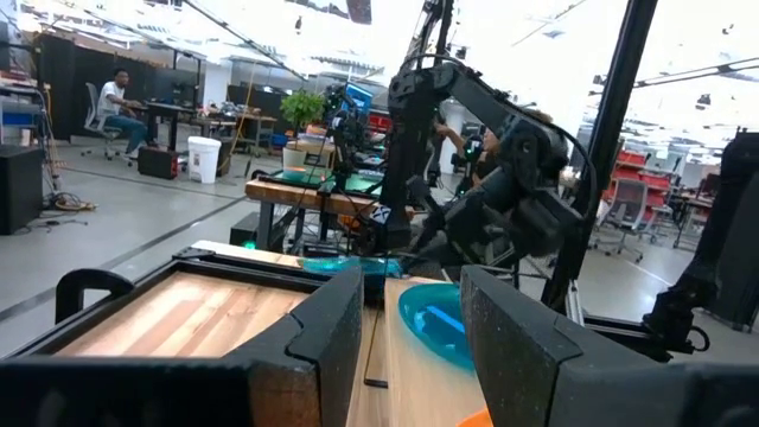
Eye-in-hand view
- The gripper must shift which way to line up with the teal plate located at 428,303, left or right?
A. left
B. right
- B
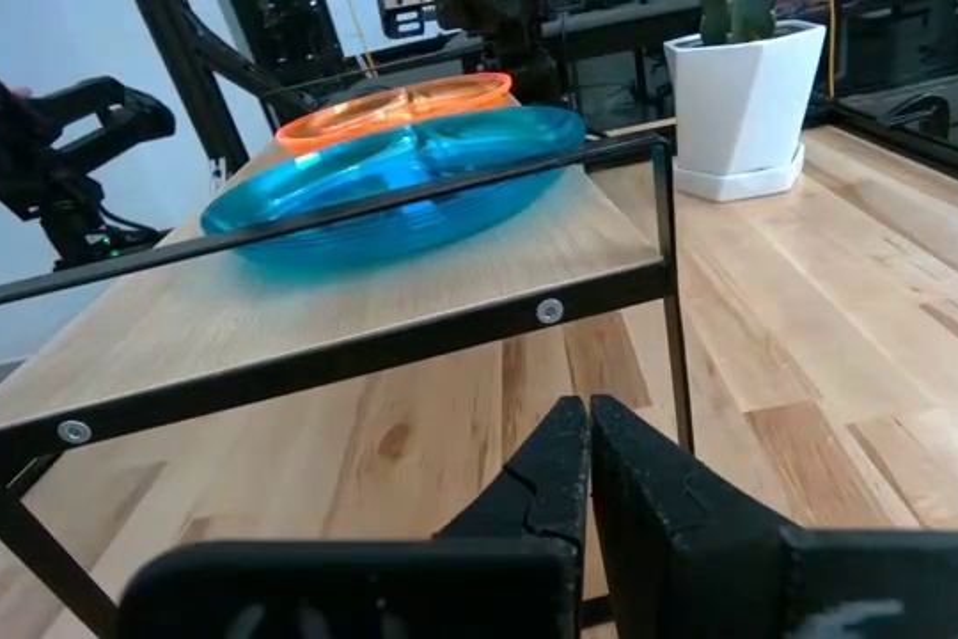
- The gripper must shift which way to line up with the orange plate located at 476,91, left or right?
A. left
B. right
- A
